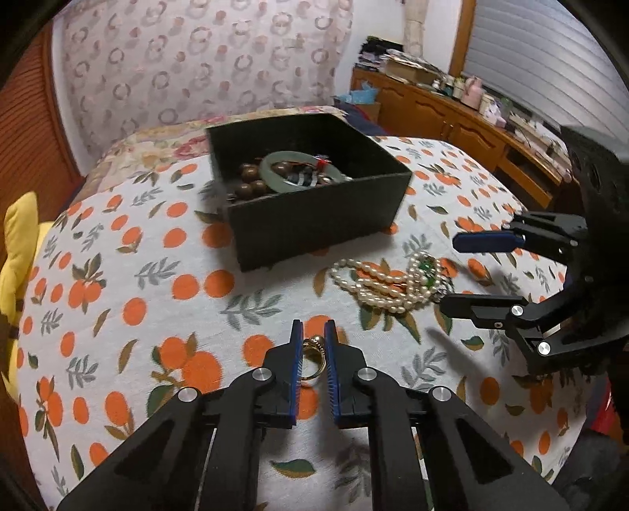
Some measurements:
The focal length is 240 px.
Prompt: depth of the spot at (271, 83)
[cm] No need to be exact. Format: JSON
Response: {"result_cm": 152}

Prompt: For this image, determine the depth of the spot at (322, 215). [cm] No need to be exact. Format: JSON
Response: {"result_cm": 15}

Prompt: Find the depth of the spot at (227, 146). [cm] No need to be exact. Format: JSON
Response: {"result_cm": 19}

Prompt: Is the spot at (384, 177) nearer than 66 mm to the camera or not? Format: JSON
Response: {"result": false}

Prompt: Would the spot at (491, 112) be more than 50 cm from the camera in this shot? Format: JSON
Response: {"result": true}

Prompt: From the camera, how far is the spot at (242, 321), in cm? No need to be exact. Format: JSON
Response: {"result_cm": 14}

